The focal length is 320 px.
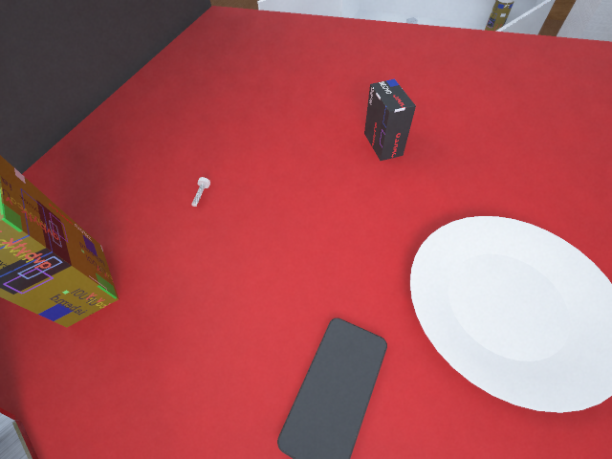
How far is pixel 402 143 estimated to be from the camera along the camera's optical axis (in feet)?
1.70

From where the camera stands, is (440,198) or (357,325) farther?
(440,198)

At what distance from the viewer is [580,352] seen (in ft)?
1.13

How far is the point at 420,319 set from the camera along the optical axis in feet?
1.19

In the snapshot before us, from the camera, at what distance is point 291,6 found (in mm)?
1412

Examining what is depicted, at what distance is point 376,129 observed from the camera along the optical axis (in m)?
0.52

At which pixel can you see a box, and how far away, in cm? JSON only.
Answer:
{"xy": [388, 119], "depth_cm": 46.8}

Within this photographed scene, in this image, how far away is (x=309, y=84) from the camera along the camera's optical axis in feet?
2.23

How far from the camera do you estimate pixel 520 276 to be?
402 millimetres

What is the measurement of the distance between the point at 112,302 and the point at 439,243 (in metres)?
0.44

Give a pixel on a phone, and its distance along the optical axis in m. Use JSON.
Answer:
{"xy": [334, 394], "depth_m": 0.335}

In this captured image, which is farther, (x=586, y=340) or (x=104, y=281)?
(x=104, y=281)

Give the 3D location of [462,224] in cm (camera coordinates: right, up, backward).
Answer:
(21.3, 0.7, -43.3)

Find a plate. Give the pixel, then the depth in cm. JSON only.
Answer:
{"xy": [516, 312], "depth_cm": 37.7}

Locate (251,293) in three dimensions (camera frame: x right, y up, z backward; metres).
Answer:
(-0.072, -0.083, -0.414)

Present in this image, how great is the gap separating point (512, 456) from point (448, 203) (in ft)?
1.02

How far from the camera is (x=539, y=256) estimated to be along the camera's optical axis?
1.347 ft

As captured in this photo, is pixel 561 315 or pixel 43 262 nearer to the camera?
pixel 43 262

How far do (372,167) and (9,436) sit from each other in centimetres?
56.1

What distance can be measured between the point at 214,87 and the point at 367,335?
605 millimetres
